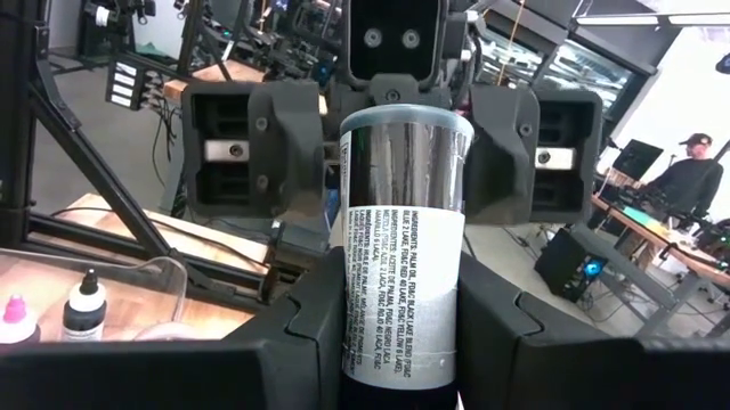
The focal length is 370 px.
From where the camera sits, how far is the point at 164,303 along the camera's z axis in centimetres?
50.5

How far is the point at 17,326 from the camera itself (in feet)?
1.007

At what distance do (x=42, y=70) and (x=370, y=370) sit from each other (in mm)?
505

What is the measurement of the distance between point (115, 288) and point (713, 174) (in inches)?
174.55

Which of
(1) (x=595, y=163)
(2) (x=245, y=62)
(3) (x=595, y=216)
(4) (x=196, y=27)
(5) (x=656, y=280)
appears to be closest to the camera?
(1) (x=595, y=163)

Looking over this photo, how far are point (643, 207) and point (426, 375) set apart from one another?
4.348 meters

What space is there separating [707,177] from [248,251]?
4.205 m

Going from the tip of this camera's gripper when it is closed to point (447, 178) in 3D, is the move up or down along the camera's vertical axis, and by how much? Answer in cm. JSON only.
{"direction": "up", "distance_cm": 2.4}

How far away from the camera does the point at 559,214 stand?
17.1 centimetres

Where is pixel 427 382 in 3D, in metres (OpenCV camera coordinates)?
(0.013, 0.036, 0.074)

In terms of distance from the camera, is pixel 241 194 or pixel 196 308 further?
pixel 196 308

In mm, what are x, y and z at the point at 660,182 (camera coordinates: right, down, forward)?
(2876, -186, 3543)

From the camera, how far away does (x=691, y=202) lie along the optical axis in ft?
10.876

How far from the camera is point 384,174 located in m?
0.078

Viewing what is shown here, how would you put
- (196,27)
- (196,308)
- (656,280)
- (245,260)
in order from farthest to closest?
(656,280), (196,27), (245,260), (196,308)

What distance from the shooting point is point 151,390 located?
1.37 inches

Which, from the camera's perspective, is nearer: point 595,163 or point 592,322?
point 595,163

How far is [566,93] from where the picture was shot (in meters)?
0.163

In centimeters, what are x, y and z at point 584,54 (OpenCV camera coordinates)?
(286.6, -192.0, 475.7)

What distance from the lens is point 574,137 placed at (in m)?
0.173

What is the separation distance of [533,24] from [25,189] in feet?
17.708

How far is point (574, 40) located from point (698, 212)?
8.562 feet

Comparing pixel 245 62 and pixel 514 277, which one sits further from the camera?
pixel 514 277

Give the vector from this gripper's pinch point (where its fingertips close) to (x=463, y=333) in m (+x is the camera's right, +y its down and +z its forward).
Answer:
(0.011, 0.010, -0.029)

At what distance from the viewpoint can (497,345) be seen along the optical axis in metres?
0.065

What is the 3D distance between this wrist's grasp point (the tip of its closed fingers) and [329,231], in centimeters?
42.4

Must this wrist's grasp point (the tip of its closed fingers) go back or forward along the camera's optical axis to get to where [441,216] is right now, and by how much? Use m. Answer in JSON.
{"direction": "back", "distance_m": 0.031}
